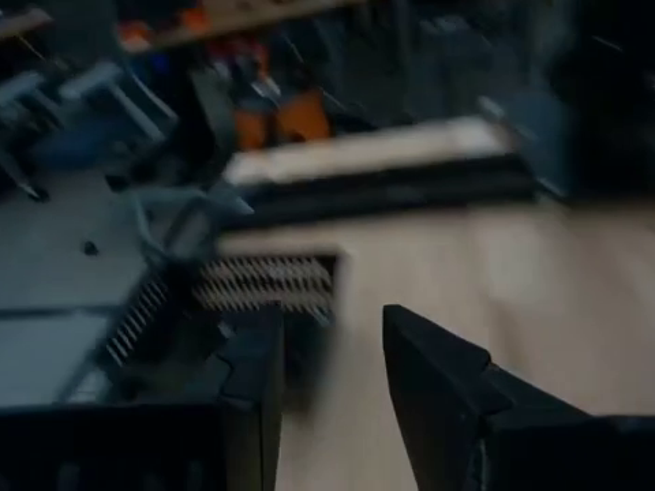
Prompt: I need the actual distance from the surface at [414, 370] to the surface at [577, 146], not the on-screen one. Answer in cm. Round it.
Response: I'd say 37 cm.

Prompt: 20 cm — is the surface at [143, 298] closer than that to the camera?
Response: no

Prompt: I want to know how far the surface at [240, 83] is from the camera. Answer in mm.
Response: Its depth is about 2198 mm.

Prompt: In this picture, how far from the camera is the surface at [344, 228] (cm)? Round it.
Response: Maybe 42 cm.

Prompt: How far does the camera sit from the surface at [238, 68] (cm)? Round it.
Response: Roughly 225 cm.

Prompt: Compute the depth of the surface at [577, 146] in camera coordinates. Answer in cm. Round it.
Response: The surface at [577, 146] sits about 38 cm away.

